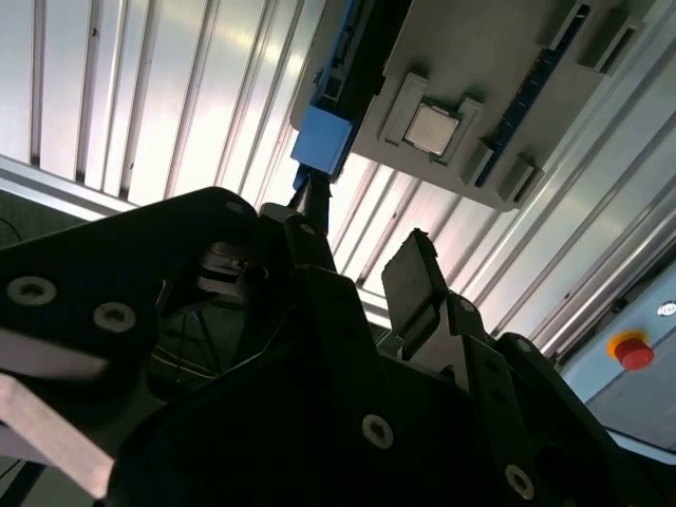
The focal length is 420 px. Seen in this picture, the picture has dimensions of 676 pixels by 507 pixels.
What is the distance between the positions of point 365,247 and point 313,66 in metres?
0.169

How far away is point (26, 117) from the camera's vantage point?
35.4 centimetres

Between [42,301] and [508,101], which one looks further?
[508,101]

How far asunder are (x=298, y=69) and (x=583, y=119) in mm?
230

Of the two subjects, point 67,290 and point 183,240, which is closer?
point 67,290

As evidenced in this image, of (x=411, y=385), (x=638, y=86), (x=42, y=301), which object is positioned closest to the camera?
(x=42, y=301)

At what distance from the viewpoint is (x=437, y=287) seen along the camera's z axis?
0.124 metres

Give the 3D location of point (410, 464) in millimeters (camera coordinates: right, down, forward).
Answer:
(11, 32, 63)

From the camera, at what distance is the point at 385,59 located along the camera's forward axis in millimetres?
174

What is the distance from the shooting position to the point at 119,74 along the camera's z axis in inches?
13.11

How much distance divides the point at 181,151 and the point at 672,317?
468 mm

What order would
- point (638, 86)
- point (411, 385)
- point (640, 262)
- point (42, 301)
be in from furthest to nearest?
point (640, 262) > point (638, 86) > point (411, 385) > point (42, 301)

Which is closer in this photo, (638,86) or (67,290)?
(67,290)

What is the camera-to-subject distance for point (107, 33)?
0.317m

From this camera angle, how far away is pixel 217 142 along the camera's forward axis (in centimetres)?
35.8

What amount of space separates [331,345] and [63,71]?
374mm

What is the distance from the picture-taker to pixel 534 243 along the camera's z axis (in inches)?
15.44

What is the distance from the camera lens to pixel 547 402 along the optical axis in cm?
10.0

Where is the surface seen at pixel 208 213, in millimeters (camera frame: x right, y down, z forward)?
(-30, -9, 100)

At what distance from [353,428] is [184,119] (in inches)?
13.52

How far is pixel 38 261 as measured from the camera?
0.223 feet

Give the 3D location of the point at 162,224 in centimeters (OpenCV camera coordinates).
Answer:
(-3.7, -0.6, 9.0)

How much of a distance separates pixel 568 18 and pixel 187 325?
4.936 ft
